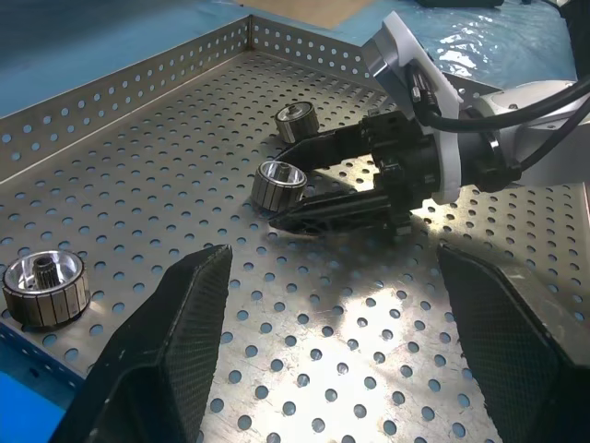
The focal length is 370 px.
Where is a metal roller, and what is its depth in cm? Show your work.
Pixel: (279, 184)
Edge pixels: (254, 179), (301, 194)
Size in the image = sqrt((301 - 254)^2 + (194 - 179)^2) = 49 px
Real size ≈ 3.2 cm
Depth = focal length * real size / size in the image = 370 * 3.2 / 49 = 24.2 cm
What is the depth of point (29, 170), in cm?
26.0
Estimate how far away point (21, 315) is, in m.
0.169
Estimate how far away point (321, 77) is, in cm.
41.3
